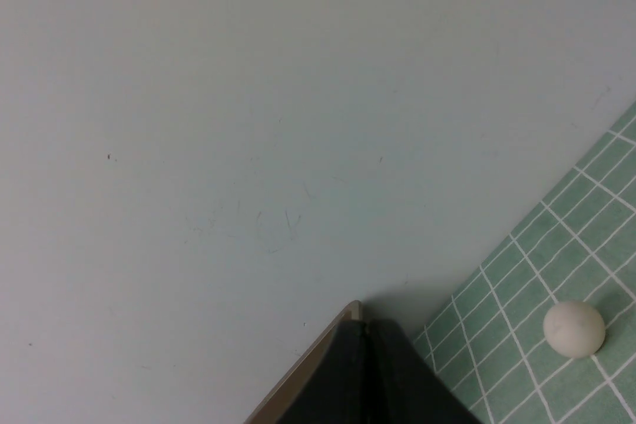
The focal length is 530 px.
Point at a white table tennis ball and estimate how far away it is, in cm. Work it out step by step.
Location: (573, 321)
Opposite edges: (574, 301), (574, 357)
Span in the image = 357 - 301 = 56 px
Physical span ≈ 4.0 cm
Depth = focal length * physical span / span in the image = 530 * 4.0 / 56 = 37.9 cm
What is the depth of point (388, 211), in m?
0.60
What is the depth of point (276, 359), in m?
0.67
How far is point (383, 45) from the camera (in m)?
0.54
